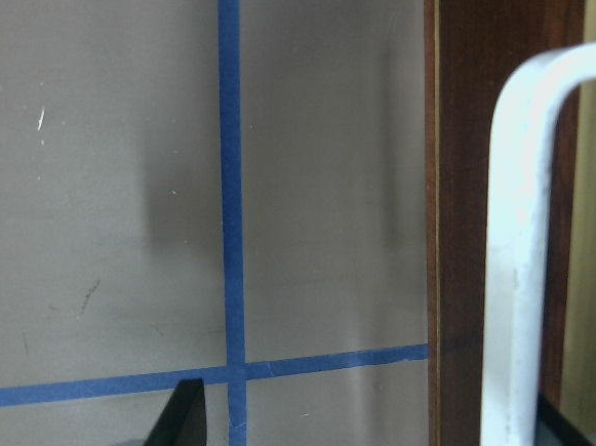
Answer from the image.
Measured left/right from the fingertips, the white handle located at (511, 276) sits 1.7 in right.
From the hand camera's perspective, the white handle located at (511, 276) is offset from the gripper centerline by 1.7 in up.
